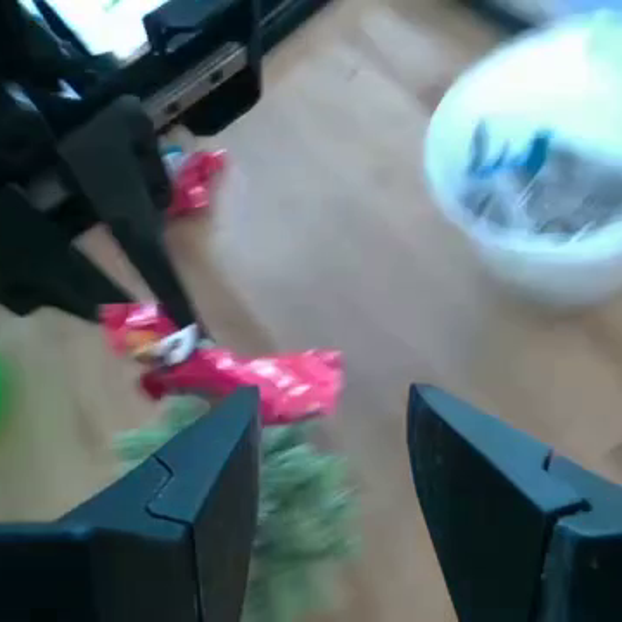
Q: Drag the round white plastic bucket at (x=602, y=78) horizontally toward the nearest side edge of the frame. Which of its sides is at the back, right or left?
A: left
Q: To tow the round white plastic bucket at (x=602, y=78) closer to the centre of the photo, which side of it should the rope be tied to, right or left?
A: left
